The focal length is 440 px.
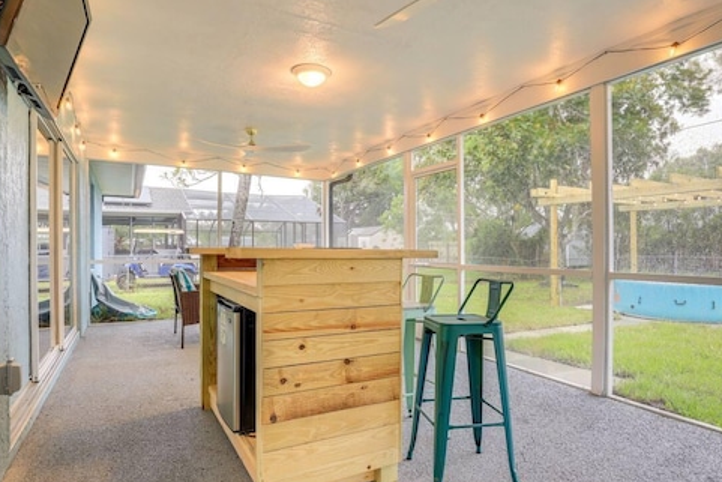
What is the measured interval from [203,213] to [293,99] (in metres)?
3.67

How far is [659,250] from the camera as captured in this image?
9.71 feet

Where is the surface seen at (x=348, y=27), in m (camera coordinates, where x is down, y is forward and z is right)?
(-1.40, 2.93, -0.07)

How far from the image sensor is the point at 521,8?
263cm

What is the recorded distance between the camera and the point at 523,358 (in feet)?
13.3

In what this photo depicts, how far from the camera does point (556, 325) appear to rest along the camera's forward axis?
3754 millimetres

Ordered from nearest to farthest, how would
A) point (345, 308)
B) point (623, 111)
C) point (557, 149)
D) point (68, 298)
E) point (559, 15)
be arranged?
point (345, 308)
point (559, 15)
point (623, 111)
point (557, 149)
point (68, 298)

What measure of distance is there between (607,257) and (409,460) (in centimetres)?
212

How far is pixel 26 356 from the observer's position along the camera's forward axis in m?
2.91

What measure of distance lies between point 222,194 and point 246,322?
5.73m

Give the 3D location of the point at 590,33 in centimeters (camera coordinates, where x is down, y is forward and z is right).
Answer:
(-141, 292, 157)

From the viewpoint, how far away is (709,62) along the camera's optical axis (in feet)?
8.96

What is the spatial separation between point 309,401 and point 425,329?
0.69 meters

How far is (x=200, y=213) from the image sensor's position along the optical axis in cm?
739

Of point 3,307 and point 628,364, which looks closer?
point 3,307

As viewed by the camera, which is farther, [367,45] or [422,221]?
[422,221]

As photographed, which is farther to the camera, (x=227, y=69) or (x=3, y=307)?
(x=227, y=69)

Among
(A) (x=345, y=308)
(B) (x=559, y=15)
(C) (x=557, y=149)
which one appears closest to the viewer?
(A) (x=345, y=308)

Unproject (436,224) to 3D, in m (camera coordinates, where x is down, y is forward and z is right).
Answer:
(-0.20, 5.24, 0.91)

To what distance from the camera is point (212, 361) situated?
3045 millimetres

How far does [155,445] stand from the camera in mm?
2493

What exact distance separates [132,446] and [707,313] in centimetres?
359

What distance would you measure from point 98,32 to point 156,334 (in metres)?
3.73
